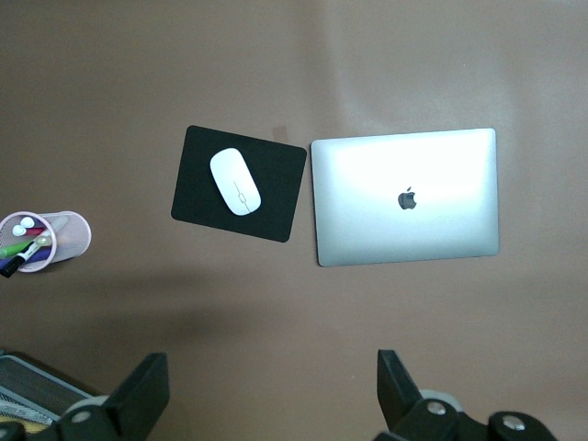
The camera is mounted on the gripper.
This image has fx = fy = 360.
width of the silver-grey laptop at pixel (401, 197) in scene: 21.0 centimetres
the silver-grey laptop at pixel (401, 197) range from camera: 59.0 centimetres
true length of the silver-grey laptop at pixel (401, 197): 30.2 centimetres
